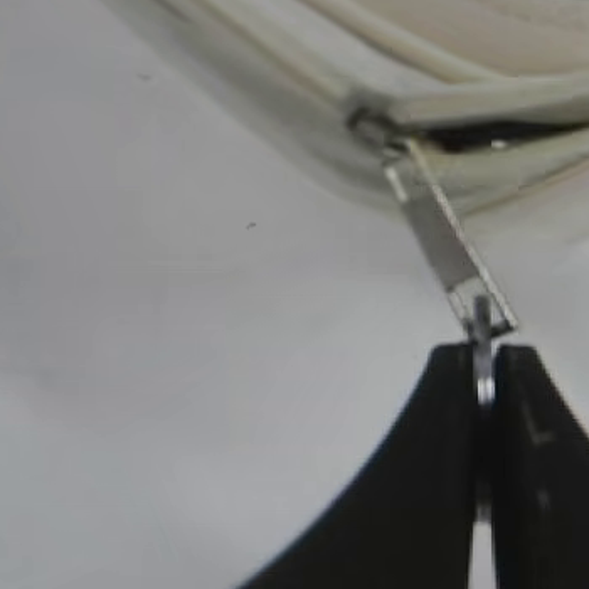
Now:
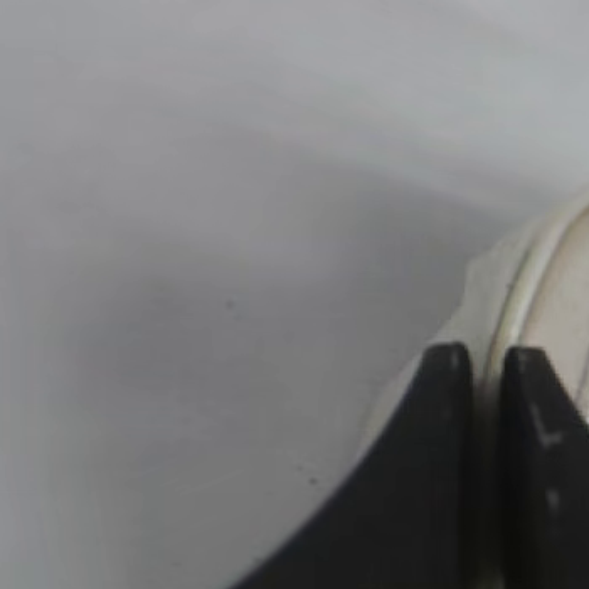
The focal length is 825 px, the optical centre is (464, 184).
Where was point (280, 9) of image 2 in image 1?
out of view
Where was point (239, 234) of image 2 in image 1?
out of view
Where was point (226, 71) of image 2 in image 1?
out of view
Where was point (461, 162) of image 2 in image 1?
out of view
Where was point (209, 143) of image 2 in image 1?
out of view
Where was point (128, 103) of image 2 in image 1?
out of view
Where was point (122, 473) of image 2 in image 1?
out of view
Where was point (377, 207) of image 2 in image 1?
out of view
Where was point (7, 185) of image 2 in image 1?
out of view
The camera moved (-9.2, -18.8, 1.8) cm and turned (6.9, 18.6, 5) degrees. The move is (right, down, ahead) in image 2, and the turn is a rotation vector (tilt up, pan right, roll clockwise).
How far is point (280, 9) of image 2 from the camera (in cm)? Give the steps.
In image 1: out of view, so can't triangulate
Depth ≈ 28.2 cm
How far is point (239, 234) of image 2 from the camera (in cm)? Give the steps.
In image 1: out of view, so can't triangulate
Depth ≈ 25.1 cm
